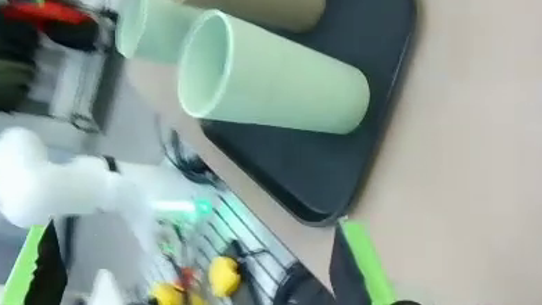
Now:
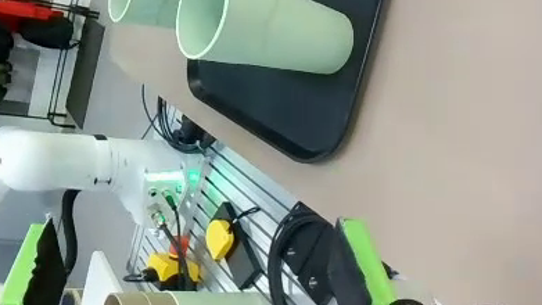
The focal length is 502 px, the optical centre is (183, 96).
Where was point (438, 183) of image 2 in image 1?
[443, 271]
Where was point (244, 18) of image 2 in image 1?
[248, 82]
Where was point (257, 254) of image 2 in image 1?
[260, 296]
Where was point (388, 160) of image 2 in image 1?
[394, 237]
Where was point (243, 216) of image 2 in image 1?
[249, 256]
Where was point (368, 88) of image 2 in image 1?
[380, 155]
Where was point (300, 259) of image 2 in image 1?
out of view
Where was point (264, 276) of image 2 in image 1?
out of view
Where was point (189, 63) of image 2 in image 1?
hidden
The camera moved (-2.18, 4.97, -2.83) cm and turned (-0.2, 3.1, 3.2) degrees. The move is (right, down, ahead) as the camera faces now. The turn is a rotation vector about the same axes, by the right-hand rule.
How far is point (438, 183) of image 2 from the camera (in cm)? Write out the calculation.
Same point in image 1: (443, 271)
Lens distortion: too large to triangulate
Depth by eye ≈ 36.8 cm
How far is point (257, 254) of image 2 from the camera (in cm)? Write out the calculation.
Same point in image 1: (260, 296)
Lens distortion: too large to triangulate
Depth by eye ≈ 80.0 cm
